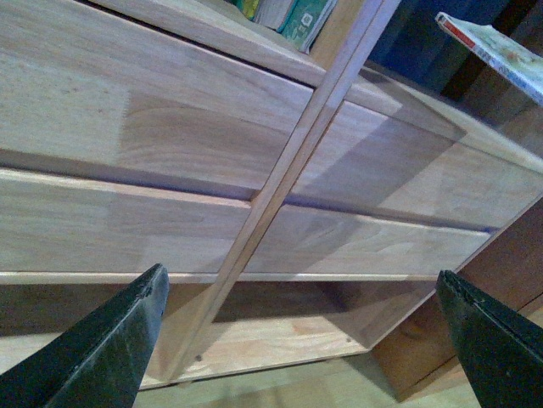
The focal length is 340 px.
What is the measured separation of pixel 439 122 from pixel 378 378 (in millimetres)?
856

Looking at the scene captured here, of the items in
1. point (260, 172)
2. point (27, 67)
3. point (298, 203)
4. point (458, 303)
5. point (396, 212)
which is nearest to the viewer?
point (458, 303)

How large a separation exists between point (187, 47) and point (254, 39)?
0.059 meters

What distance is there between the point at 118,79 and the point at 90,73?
2.0cm

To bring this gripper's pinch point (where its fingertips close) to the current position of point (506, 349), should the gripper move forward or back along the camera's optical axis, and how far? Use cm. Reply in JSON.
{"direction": "back", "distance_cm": 2.6}

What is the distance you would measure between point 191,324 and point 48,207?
1.101 ft

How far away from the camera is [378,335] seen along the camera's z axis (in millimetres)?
941

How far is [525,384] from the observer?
7.1 cm

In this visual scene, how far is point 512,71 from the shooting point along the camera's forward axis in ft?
1.072

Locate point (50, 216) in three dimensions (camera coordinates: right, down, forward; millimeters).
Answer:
(-217, 7, 331)

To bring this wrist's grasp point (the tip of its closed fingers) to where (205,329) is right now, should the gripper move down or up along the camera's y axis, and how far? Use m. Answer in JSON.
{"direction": "down", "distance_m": 0.193}

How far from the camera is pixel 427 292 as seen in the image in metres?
0.825

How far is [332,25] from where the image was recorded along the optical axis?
1.061 feet

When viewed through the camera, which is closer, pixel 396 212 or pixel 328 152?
pixel 328 152

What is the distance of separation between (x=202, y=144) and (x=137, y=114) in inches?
2.59

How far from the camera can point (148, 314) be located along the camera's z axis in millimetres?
87

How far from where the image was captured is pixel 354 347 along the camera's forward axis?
985mm

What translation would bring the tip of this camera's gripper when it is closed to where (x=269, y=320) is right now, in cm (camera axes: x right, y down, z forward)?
(-1.4, 28.4, 82.9)

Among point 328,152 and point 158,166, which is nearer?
point 158,166

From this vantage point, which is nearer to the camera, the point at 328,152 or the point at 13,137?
the point at 13,137

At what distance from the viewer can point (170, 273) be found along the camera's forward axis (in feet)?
1.502

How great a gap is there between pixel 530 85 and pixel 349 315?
0.852 meters

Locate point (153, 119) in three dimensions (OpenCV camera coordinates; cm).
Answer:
(-10.3, -7.8, 29.6)

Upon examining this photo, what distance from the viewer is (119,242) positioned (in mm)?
385

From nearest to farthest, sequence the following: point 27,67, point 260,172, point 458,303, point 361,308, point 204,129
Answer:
point 458,303, point 27,67, point 204,129, point 260,172, point 361,308

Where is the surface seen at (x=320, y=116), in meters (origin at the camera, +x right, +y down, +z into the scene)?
(0.052, -0.096, 0.356)

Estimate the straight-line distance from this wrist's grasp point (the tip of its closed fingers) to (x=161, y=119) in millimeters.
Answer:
245
